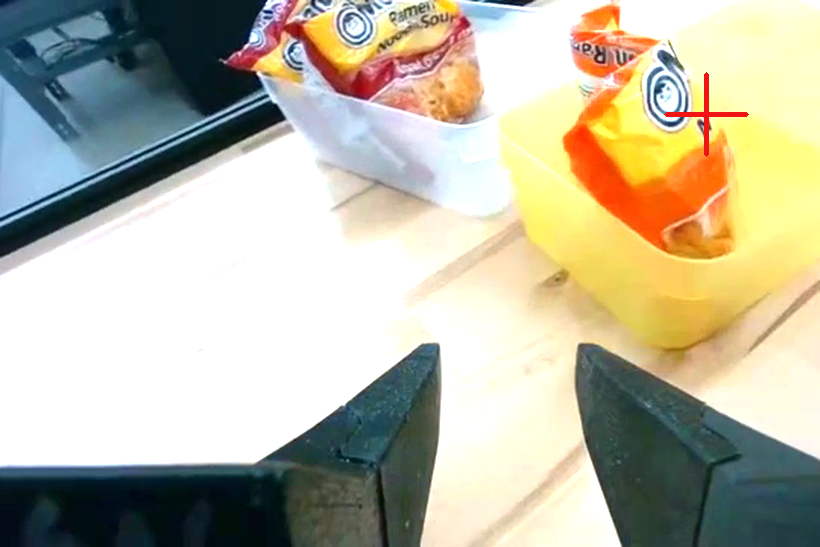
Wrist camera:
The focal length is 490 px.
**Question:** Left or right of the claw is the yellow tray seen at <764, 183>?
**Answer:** right

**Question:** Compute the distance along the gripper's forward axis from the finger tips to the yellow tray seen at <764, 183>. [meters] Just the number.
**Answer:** 0.172

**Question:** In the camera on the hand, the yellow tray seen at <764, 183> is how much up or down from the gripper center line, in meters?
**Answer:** up by 0.013

